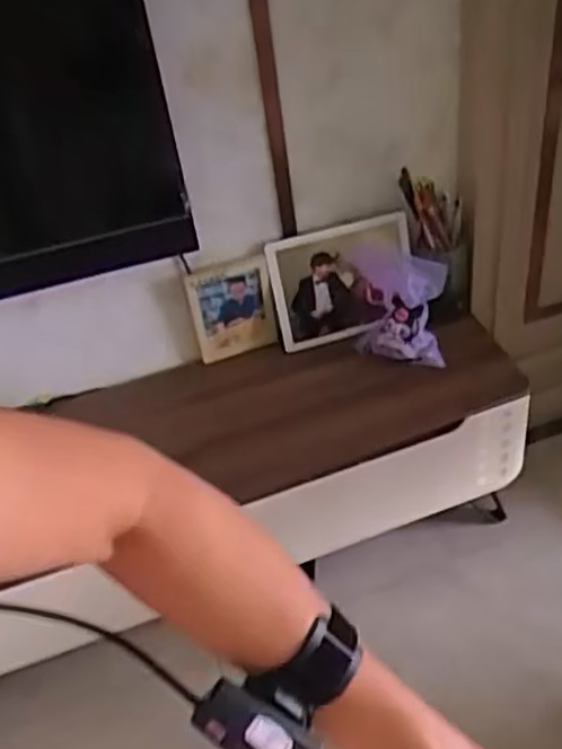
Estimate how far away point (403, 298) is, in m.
1.45
